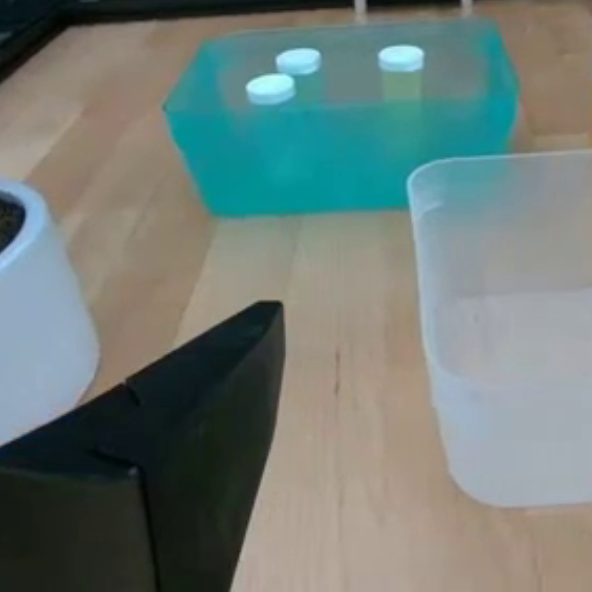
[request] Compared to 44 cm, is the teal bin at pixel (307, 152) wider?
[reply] No
